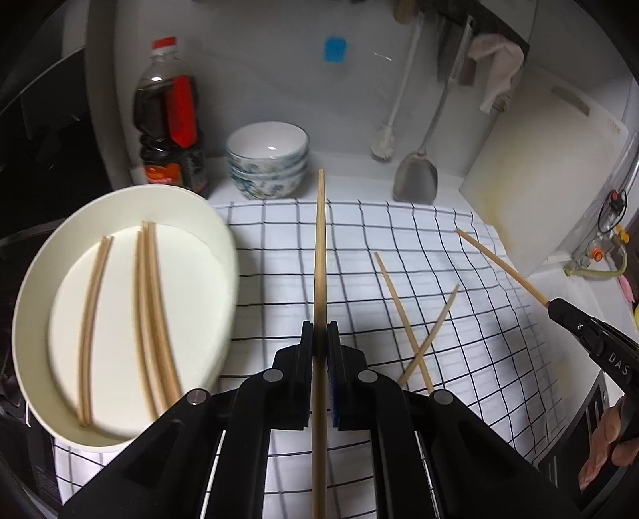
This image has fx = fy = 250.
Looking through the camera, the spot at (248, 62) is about 25.7 cm away.
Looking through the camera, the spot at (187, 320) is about 20.7 cm away.
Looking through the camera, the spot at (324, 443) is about 9.5 cm away.
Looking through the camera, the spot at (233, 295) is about 17.0 cm away.
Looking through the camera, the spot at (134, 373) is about 16.2 cm away.
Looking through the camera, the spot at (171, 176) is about 27.0 cm away.
